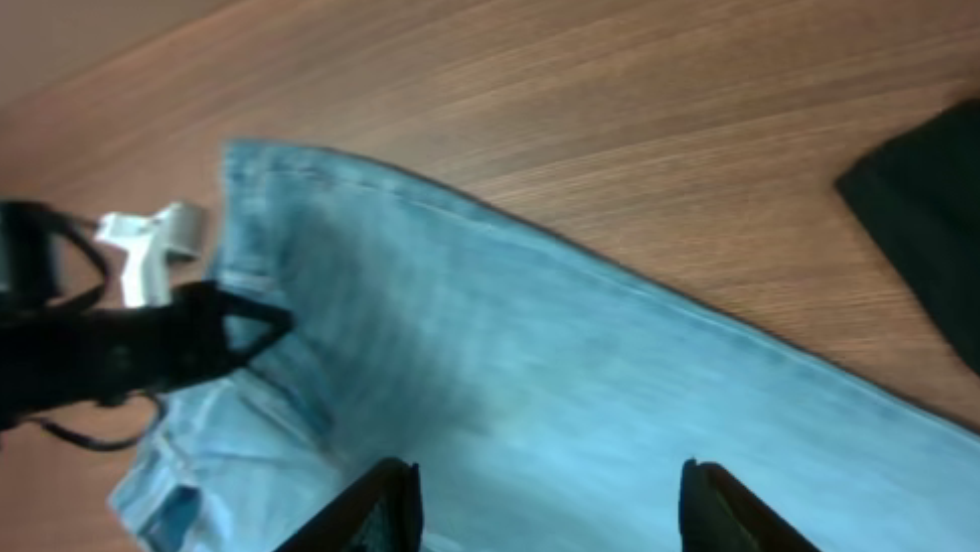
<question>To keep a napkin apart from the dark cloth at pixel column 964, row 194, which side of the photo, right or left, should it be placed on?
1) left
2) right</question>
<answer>1</answer>
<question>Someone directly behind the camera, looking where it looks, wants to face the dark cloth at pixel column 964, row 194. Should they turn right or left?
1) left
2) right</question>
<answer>2</answer>
